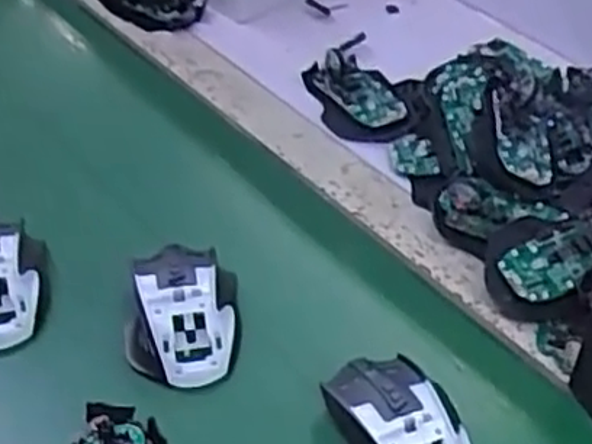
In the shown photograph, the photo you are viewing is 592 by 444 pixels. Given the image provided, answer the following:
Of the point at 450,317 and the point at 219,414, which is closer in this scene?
the point at 219,414

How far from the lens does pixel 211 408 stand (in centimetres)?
54.6

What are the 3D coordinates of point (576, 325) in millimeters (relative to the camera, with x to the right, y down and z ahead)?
(183, 68, 593)

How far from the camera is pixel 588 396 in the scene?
54.6 cm

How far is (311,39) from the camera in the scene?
2.865 feet

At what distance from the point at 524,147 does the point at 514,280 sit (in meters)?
0.117

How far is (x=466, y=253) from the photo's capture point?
644 millimetres

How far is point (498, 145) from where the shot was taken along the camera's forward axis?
66.1 cm

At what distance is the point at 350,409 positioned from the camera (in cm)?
50.7

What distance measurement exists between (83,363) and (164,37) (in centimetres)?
37.7

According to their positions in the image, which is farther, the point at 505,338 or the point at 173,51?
the point at 173,51

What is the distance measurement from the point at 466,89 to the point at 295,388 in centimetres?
30.2

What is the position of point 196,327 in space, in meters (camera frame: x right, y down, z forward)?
(-0.063, 0.067, 0.573)

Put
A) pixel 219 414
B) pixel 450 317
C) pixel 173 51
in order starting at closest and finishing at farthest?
pixel 219 414 → pixel 450 317 → pixel 173 51

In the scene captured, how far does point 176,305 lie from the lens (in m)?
0.571

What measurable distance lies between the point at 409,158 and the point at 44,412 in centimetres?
34.1

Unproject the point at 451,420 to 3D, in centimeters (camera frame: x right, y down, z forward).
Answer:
(8.9, 11.3, 51.2)

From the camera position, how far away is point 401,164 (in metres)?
0.715

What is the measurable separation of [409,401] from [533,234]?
0.563 feet

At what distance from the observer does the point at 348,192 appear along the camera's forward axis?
69.5 cm

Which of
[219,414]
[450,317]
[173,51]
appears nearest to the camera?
[219,414]

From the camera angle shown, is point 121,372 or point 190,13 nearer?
point 121,372

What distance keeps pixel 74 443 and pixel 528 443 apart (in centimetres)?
26.4
